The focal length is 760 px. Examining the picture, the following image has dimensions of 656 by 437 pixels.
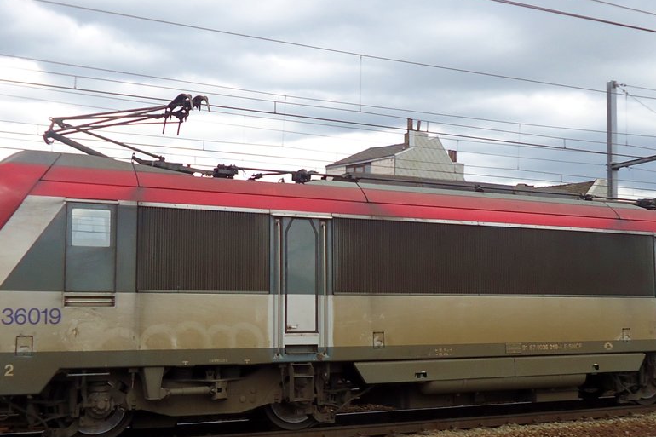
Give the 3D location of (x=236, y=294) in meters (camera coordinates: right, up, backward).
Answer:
(-1.19, -0.99, -9.96)

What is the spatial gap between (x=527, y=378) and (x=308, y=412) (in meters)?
3.66

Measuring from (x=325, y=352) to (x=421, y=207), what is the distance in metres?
2.69

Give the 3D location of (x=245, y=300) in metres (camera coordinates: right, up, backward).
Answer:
(-1.07, -1.07, -9.98)

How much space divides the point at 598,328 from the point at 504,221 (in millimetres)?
2508

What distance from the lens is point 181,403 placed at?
9888 millimetres

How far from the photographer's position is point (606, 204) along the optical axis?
13839 mm

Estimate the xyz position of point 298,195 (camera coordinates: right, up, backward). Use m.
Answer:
(-0.41, 0.32, -10.60)

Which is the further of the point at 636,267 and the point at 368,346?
the point at 636,267

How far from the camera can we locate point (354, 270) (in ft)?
35.1

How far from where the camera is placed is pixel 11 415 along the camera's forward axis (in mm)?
9486

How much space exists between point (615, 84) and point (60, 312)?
1923 cm

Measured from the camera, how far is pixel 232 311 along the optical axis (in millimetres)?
9881

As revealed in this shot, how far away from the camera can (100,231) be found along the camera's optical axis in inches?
371

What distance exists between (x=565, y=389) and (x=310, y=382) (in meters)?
4.86

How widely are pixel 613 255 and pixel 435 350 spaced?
3948 mm

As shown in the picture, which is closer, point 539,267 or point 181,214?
point 181,214

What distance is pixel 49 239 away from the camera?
915cm

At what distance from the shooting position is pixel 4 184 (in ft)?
29.8

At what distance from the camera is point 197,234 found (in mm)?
9873

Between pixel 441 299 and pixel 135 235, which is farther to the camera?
pixel 441 299
